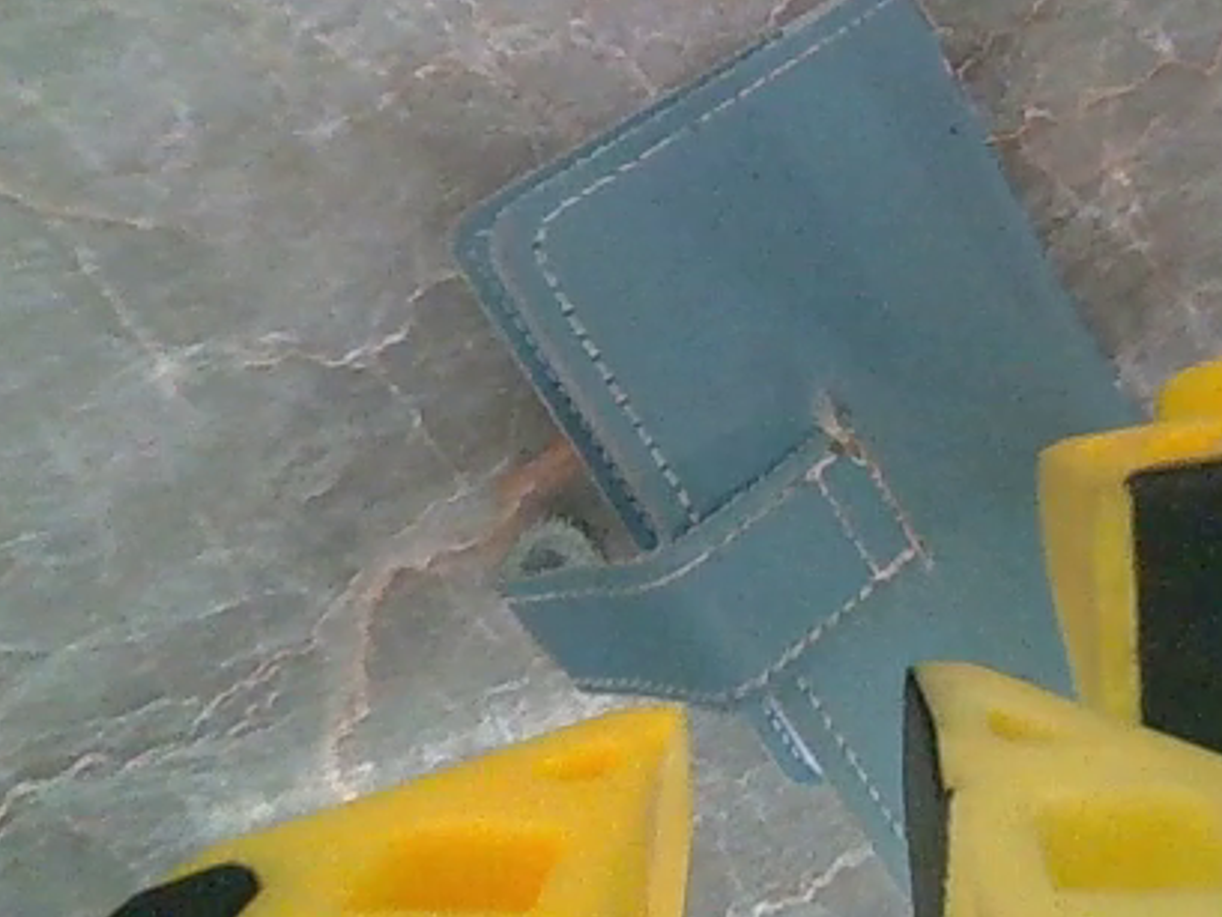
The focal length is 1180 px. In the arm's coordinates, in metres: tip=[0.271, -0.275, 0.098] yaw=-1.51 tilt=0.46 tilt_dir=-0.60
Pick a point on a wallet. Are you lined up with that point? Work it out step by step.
Wallet: pixel (805, 342)
Going straight down, the gripper lands at: (696, 571)
Gap right in the image: about 0.015 m
Gap up in the image: about 0.024 m
Image right, in the arm's axes = (cos(yaw), sin(yaw)) = (cos(-1.51), sin(-1.51)) = (0.061, -0.998)
Image up, in the arm's axes = (-sin(yaw), cos(yaw)) = (0.998, 0.061)
Move = gap right * image right + gap up * image up = 0.015 * (0.061, -0.998) + 0.024 * (0.998, 0.061) = (0.025, -0.014) m
Target = tip + move = (0.271, -0.275) + (0.025, -0.014) = (0.296, -0.289) m
Distance to move = sqrt(0.025^2 + (-0.014)^2) = 0.029 m
Lined up (within 0.02 m)? 0.029 >= 0.02, so no
